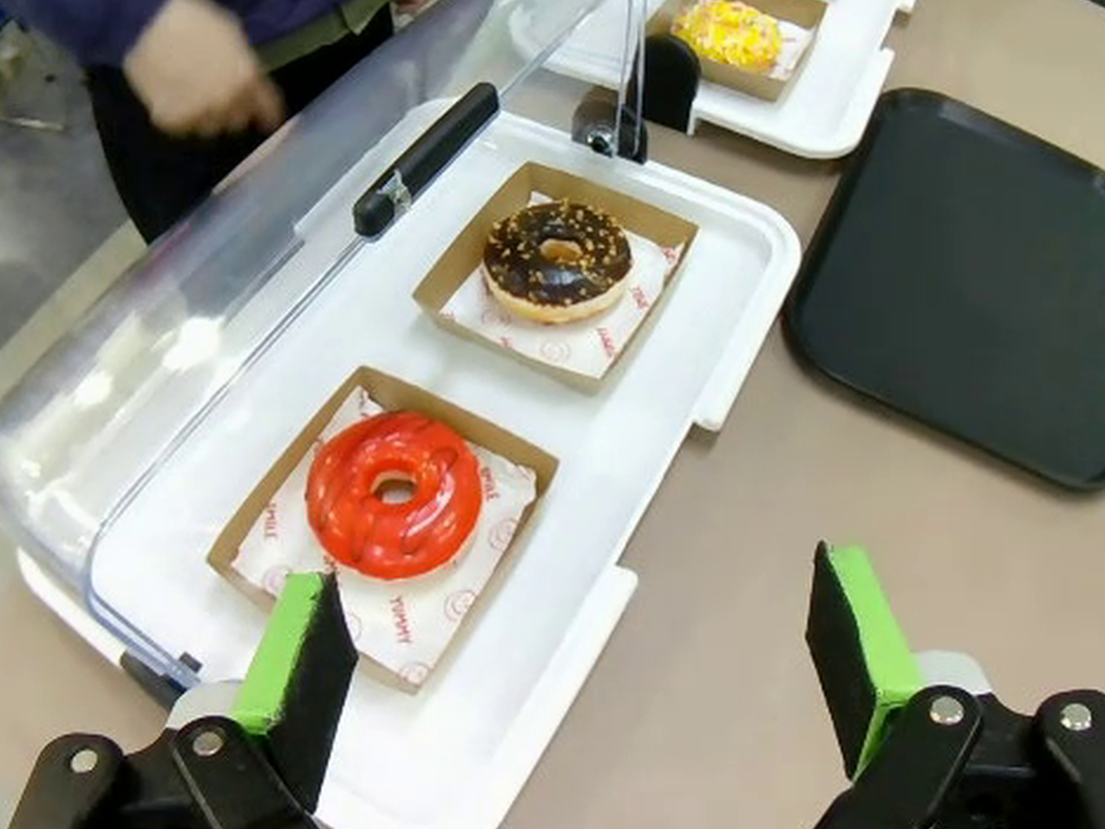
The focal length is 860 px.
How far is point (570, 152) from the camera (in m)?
0.608
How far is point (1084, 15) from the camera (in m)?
0.815
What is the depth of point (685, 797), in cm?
36.1
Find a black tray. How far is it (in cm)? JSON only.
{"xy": [971, 284], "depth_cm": 55.6}
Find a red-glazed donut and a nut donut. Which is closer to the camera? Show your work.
Red-glazed donut: at (374, 534), depth: about 40.8 cm
Nut donut: at (556, 260), depth: about 53.1 cm
Depths: 40.8 < 53.1
Answer: red-glazed donut
